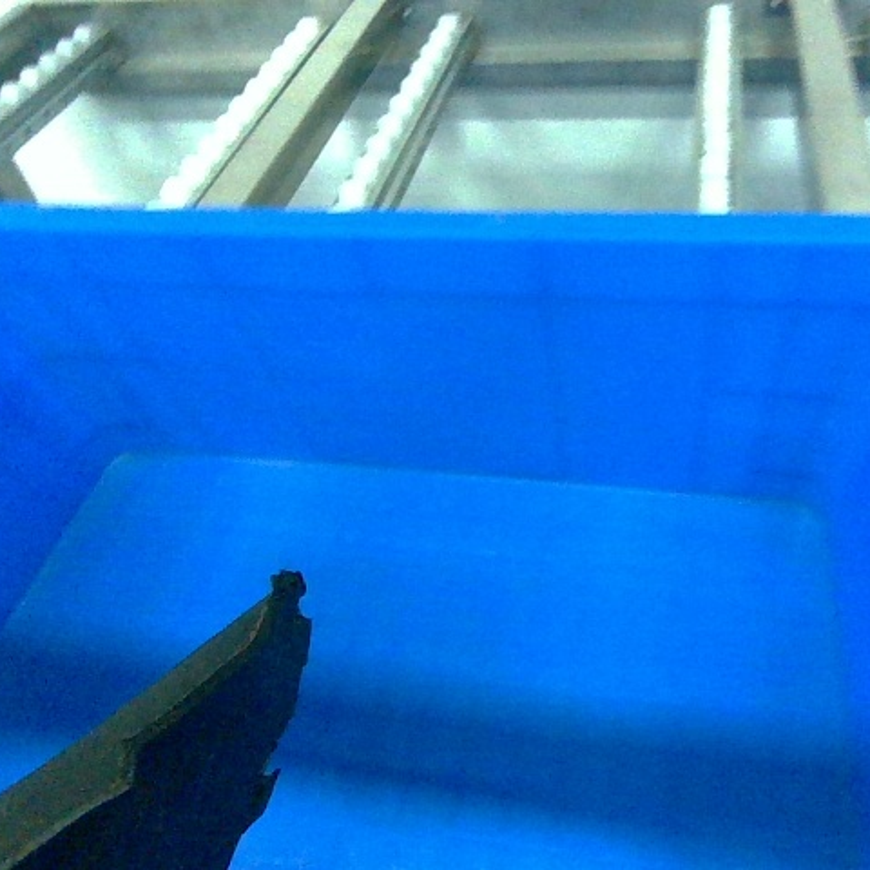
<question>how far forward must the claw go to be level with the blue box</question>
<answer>231 mm.</answer>
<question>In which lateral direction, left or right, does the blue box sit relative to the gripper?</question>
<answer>Right.</answer>
